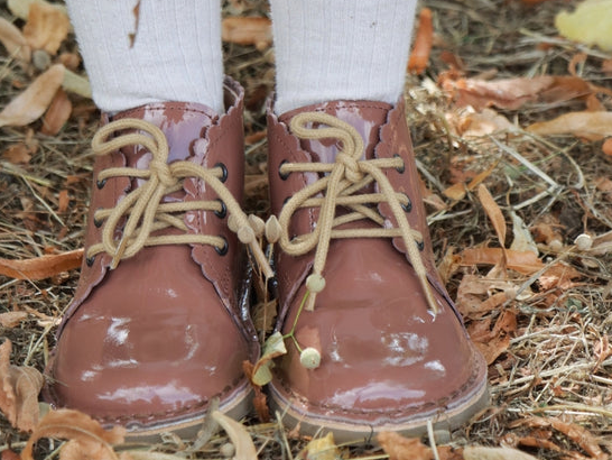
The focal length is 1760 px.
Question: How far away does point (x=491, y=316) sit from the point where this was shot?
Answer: 696mm

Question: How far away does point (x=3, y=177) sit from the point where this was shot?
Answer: 791mm

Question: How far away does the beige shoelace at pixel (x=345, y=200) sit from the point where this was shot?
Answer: 659mm

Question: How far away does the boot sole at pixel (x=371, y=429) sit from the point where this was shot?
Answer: 625mm

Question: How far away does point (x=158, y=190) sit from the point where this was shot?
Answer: 661mm

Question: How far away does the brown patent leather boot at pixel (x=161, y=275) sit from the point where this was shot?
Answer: 651mm

